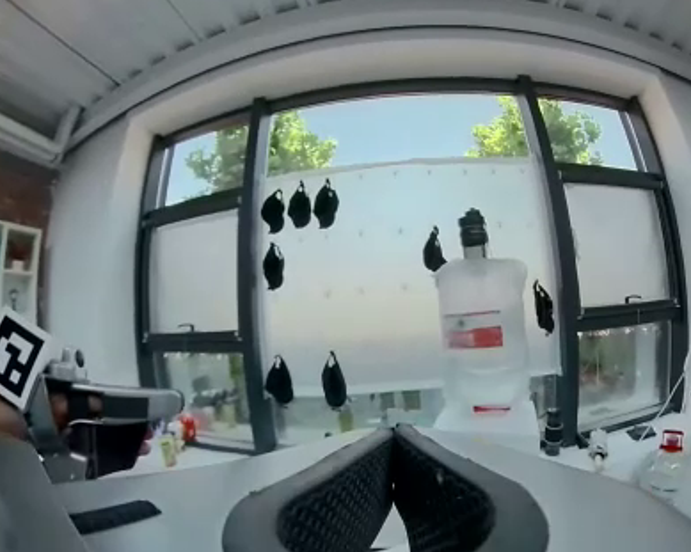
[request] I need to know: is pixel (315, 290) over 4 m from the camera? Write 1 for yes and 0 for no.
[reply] 0
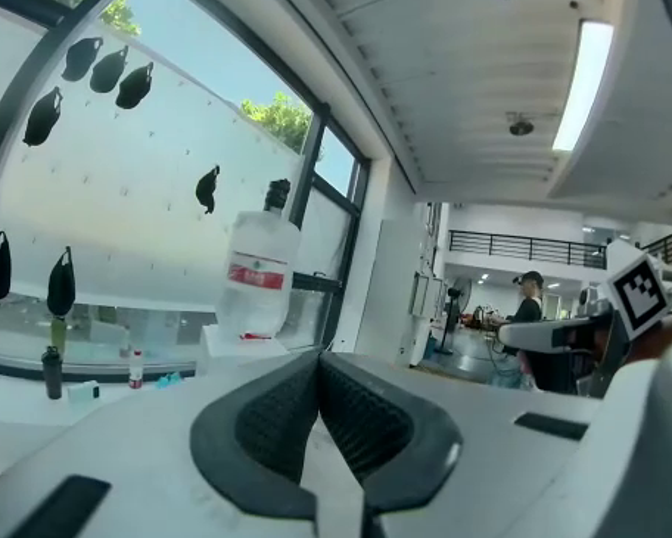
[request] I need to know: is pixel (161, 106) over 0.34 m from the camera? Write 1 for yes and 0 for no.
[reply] 1
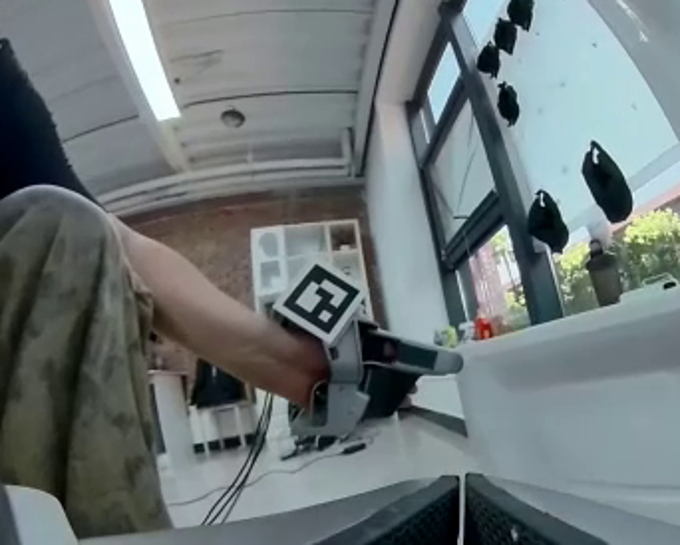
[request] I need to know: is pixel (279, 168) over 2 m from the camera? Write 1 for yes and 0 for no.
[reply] 1
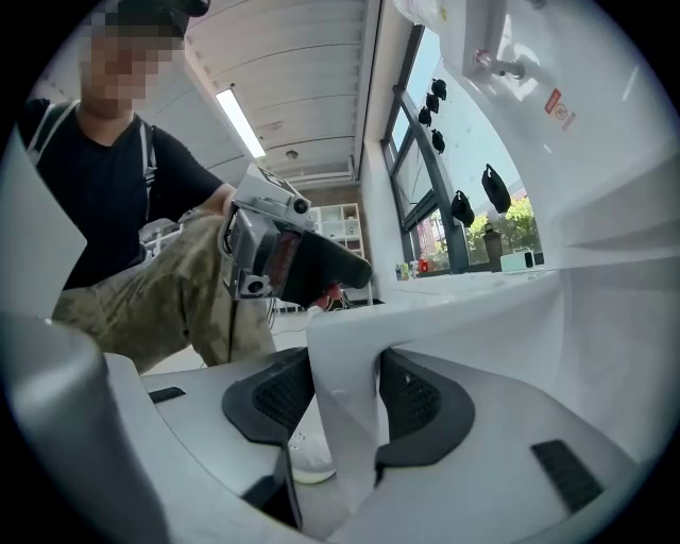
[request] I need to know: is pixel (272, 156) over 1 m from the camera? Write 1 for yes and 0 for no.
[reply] 1
